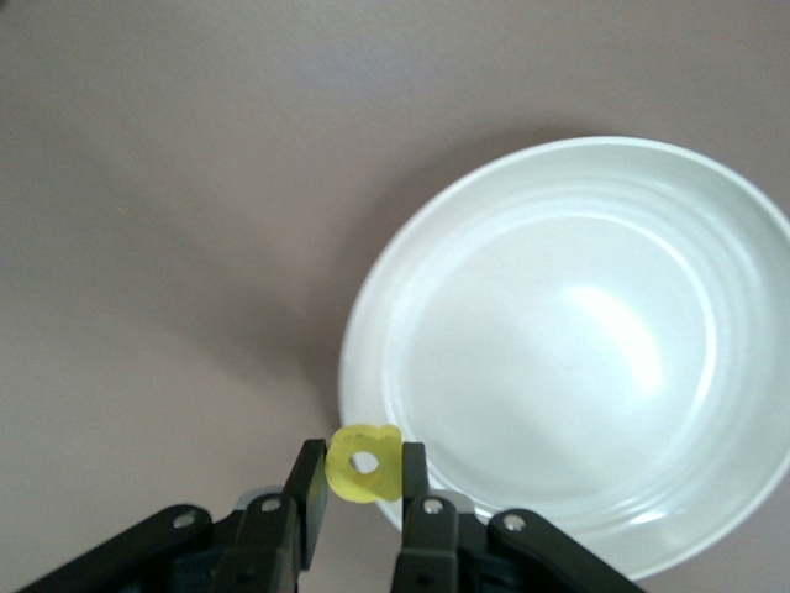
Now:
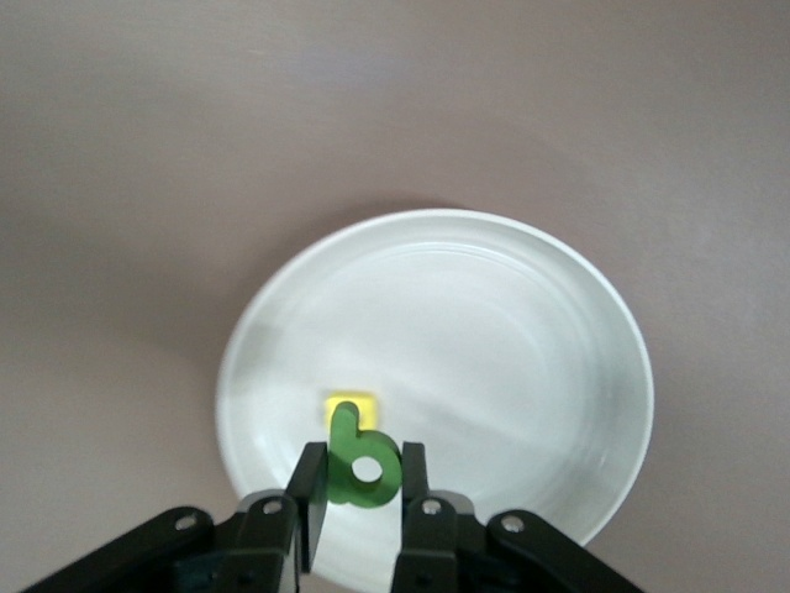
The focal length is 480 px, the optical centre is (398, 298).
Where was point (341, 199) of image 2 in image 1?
[555, 119]
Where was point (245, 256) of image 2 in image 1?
[429, 145]
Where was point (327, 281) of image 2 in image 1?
[522, 198]
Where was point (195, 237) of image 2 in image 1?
[384, 106]
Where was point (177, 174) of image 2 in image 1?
[392, 28]
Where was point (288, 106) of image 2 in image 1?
out of view
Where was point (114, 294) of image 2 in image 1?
[264, 139]
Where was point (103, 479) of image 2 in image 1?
[161, 350]
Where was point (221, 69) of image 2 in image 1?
out of view
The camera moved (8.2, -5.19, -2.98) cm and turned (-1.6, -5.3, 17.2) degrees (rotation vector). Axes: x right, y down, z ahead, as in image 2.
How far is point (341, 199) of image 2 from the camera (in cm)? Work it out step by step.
Same point in image 1: (555, 119)
Lens distortion: small
Corrected for the turn = (555, 119) rotated by (1.6, 5.3, -17.2) degrees = (542, 51)
Parallax in x = 542 − 341 = 201 px
Pixels from centre = 542 − 398 = 144 px
Depth = (focal length × move right − pixels from centre × move ahead) ÷ parallax = (480 × 8.2 − 144 × (-2.98)) ÷ 201 = (3936 − (-429.12)) ÷ 201 = 4365.12 ÷ 201 = 21.7 cm
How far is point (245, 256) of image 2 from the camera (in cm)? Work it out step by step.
Same point in image 1: (429, 145)
Lens distortion: small
Corrected for the turn = (429, 145) rotated by (1.6, 5.3, -17.2) degrees = (424, 120)
Parallax in x = 424 − 245 = 179 px
Pixels from centre = 424 − 398 = 26 px
Depth = (focal length × move right − pixels from centre × move ahead) ÷ parallax = (480 × 8.2 − 26 × (-2.98)) ÷ 179 = (3936 − (-77.48)) ÷ 179 = 4013.48 ÷ 179 = 22.4 cm
